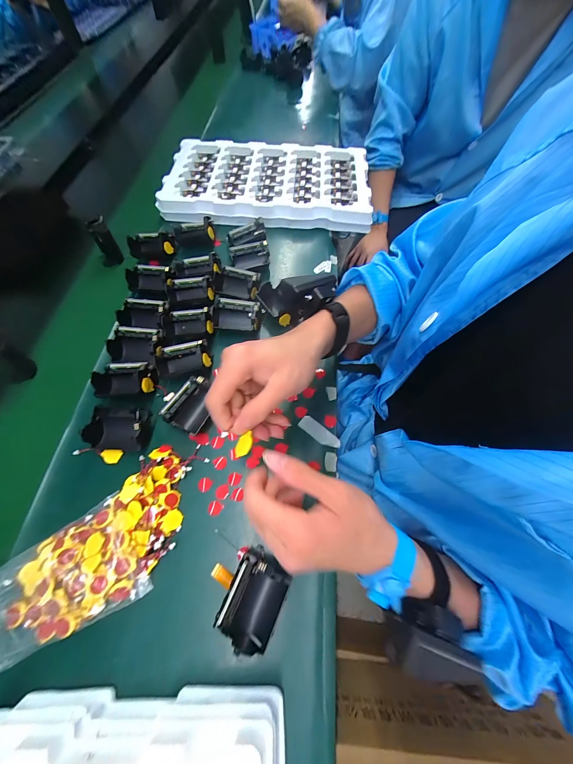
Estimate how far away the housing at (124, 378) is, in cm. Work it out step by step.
Edges: (90, 381), (158, 378)
True span ≈ 9.4 cm
Apparent span = √((158 − 90)² + (381 − 378)²) = 68 px
Focal length ≈ 270 px
Depth = focal length × true span ÷ apparent span = 270 × 9.4 ÷ 68 = 37.3 cm
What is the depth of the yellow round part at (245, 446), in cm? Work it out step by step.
Edges: (249, 430), (238, 458)
True span ≈ 2.7 cm
Apparent span = √((249 − 238)² + (458 − 430)²) = 30 px
Depth = focal length × true span ÷ apparent span = 270 × 2.7 ÷ 30 = 24.3 cm
